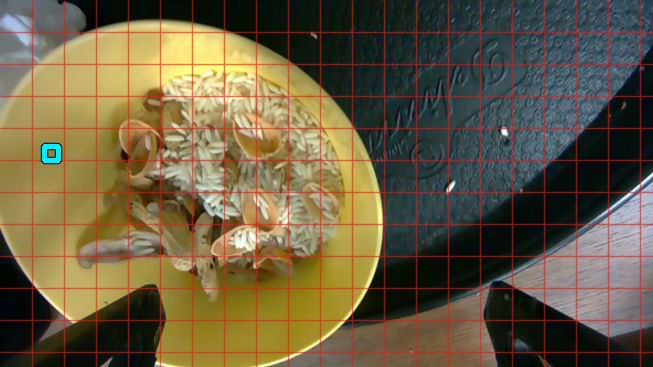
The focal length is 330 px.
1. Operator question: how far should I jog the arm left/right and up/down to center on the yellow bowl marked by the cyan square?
Left 90 mm; up 34 mm
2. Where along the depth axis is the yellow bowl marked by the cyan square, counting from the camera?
108 mm
